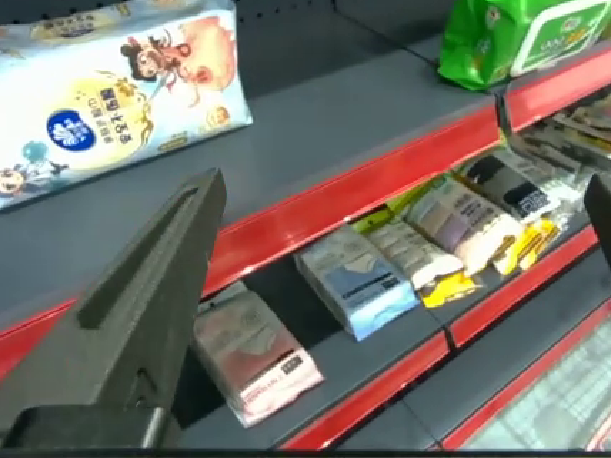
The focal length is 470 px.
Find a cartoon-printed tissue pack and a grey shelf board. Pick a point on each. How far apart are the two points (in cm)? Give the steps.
Cartoon-printed tissue pack: pixel (74, 80), depth ≈ 33.3 cm
Grey shelf board: pixel (331, 114), depth ≈ 44.5 cm
Difference in the image plane ≈ 17.4 cm
Depth difference = 44.5 - 33.3 = 11.2 cm
Total distance = √(difference in the image plane² + depth difference²) = √(17.4² + 11.2²) = 20.7 cm
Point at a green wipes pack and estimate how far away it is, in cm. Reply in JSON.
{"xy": [537, 9], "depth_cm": 41.0}
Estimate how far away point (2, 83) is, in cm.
31.3
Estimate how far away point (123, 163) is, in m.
0.385
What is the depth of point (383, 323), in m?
0.746
